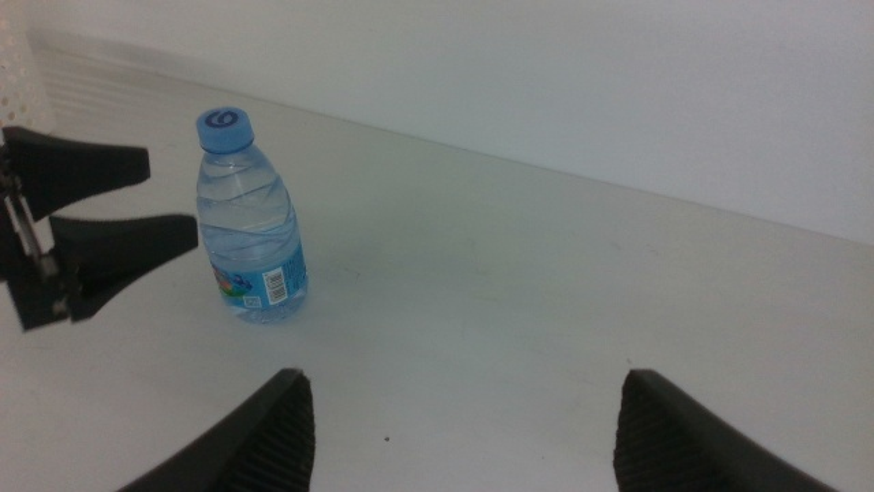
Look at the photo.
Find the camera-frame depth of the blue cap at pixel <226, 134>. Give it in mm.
373 mm
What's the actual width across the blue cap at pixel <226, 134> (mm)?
29 mm
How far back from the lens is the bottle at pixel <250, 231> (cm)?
41.5 cm
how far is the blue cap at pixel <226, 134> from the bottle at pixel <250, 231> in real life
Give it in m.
0.071 m
